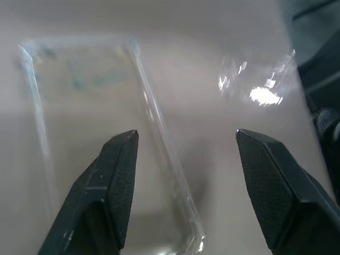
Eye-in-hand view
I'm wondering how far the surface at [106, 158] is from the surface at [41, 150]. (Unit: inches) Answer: Somewhere around 1.7in.
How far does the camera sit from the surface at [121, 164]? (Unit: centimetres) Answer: Close to 7.1cm.
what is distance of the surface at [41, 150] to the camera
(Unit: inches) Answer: 3.7in, roughly.
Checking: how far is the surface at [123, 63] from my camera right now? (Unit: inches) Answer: Roughly 4.9in.
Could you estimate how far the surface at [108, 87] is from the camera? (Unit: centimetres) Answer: Approximately 11.7cm.
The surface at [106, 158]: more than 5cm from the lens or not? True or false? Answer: True
